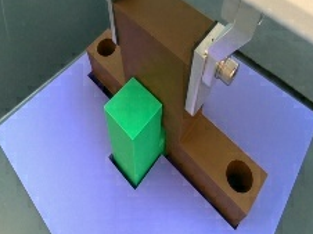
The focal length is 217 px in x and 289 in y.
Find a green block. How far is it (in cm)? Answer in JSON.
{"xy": [133, 129], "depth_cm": 14.5}
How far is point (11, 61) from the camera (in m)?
0.267
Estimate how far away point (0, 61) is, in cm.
25.9
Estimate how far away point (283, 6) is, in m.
0.062
